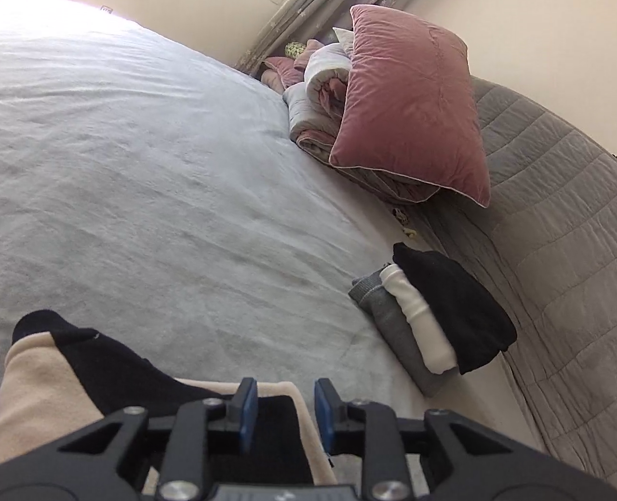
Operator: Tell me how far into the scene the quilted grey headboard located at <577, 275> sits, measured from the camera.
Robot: Seen from the camera, the quilted grey headboard located at <577, 275> lies at a depth of 70.8 centimetres.
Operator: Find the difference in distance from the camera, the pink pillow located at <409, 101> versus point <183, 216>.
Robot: In this image, the pink pillow located at <409, 101> is behind point <183, 216> by roughly 40.8 centimetres.
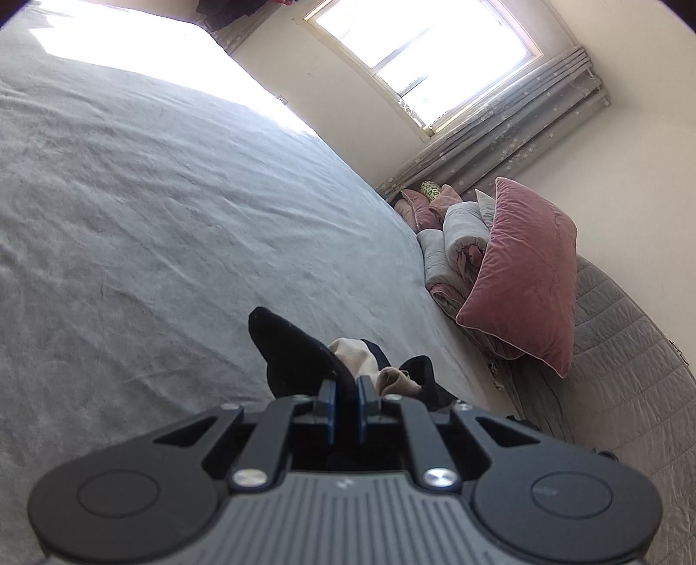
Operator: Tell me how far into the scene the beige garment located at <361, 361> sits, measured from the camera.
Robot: Seen from the camera, the beige garment located at <361, 361> lies at a depth of 32.3 centimetres.
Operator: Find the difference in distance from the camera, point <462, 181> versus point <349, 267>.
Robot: In this image, point <462, 181> is behind point <349, 267> by roughly 164.1 centimetres.
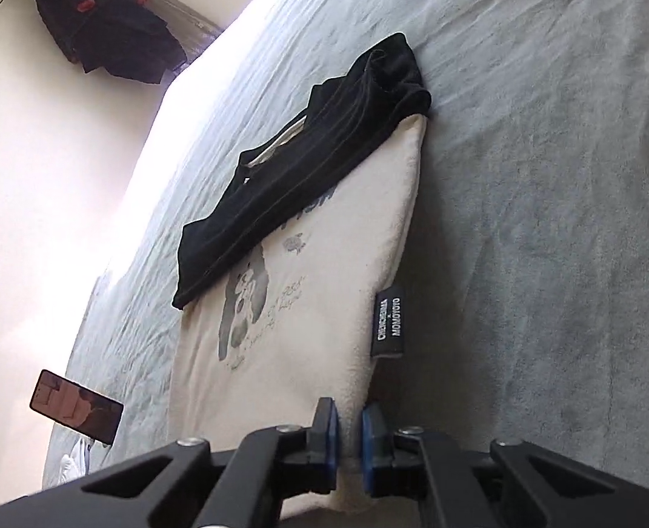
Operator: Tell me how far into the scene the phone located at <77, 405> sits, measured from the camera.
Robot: Seen from the camera, the phone located at <77, 405> lies at a depth of 65.6 centimetres.
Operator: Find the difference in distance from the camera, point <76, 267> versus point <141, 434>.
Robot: In this image, point <76, 267> is behind point <141, 434> by roughly 136.4 centimetres.
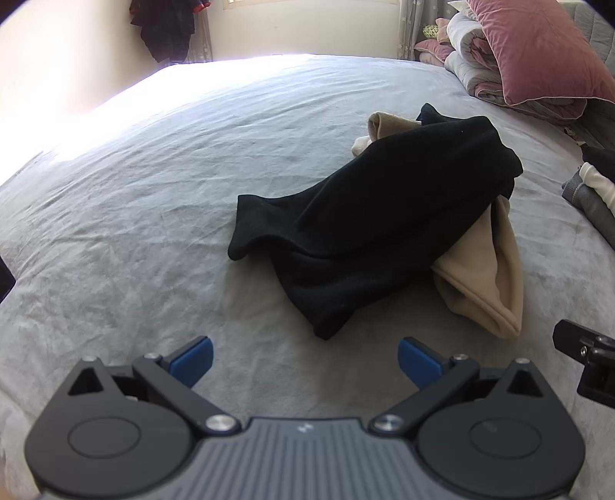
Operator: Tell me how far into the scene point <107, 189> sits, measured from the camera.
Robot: Seen from the camera, point <107, 189> lies at a depth of 35.5 centimetres.
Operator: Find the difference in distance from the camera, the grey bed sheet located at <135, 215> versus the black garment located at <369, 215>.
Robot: In this image, the grey bed sheet located at <135, 215> is behind the black garment located at <369, 215> by roughly 8.8 centimetres.
